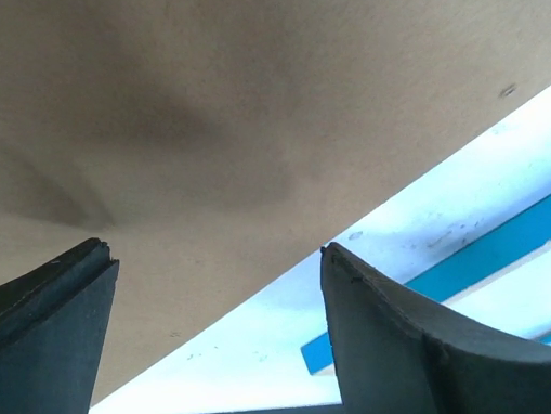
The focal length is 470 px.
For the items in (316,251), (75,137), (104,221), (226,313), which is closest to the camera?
(75,137)

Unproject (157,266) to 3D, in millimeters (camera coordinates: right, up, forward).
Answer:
(-48, -24, 187)

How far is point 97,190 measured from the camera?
0.141 m

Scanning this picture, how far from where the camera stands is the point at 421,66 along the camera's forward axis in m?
0.147

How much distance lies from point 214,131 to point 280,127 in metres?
0.022

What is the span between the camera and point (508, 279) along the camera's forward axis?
343 millimetres

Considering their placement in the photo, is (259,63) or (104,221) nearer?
(259,63)

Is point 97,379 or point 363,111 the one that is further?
point 97,379

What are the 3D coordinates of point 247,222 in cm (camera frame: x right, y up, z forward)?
(-1.1, -0.6, 18.4)

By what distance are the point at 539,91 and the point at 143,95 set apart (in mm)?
144

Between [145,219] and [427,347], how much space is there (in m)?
0.113

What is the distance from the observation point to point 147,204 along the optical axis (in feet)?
0.508

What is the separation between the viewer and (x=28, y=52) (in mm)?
98

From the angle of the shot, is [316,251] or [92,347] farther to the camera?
[316,251]

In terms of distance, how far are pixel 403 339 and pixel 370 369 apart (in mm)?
23

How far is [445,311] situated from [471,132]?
0.111 m

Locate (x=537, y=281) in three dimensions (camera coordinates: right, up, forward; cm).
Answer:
(19.6, -5.5, 37.1)

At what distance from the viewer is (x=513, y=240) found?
26.0 cm

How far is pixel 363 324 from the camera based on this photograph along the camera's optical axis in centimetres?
10.5

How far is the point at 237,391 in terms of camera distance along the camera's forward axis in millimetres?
373

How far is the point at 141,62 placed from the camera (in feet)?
0.363

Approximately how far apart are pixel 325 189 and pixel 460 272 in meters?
0.131

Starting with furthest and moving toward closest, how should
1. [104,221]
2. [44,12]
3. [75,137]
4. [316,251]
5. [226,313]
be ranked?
[226,313] > [316,251] > [104,221] > [75,137] > [44,12]
